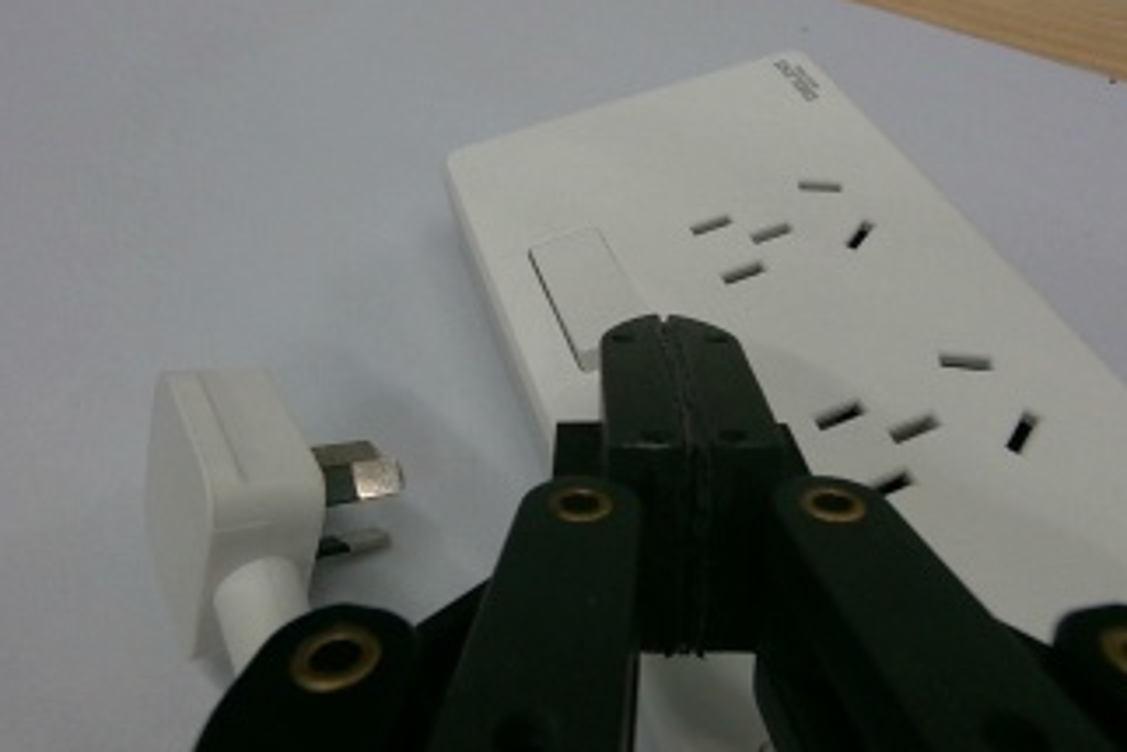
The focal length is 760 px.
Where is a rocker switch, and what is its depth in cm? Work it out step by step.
Pixel: (579, 295)
Opposite edges: (555, 314), (621, 267)
Size in pixels = √((621 - 555)² + (314 - 267)²) = 81 px
Actual size ≈ 1.5 cm
Distance = focal length · actual size / size in pixels = 760 · 1.5 / 81 = 14.1 cm
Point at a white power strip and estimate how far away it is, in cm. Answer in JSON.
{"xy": [834, 295], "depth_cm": 13.0}
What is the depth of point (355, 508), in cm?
14.0
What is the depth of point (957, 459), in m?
0.111
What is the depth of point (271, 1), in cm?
24.7
